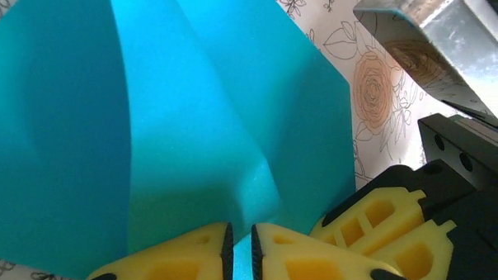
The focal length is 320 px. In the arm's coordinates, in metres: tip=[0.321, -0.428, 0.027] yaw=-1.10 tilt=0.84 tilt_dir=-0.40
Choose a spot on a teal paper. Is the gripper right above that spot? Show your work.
Teal paper: pixel (187, 7)
Spot straight below the gripper: (237, 235)
Error right in the image ≈ -0.016 m
Error up in the image ≈ 0.065 m
Image right, in the arm's axes = (cos(yaw), sin(yaw)) = (cos(-1.10), sin(-1.10)) = (0.454, -0.891)
Image up, in the arm's axes = (-sin(yaw), cos(yaw)) = (0.891, 0.454)
Move = error right * image right + error up * image up = -0.016 * (0.454, -0.891) + 0.065 * (0.891, 0.454) = (0.051, 0.044) m
Goal = tip + move = (0.321, -0.428) + (0.051, 0.044) = (0.372, -0.384) m
Length of the move = sqrt(0.051^2 + 0.044^2) = 0.067 m
Lined up (within 0.02 m)? 0.067 >= 0.02, so no
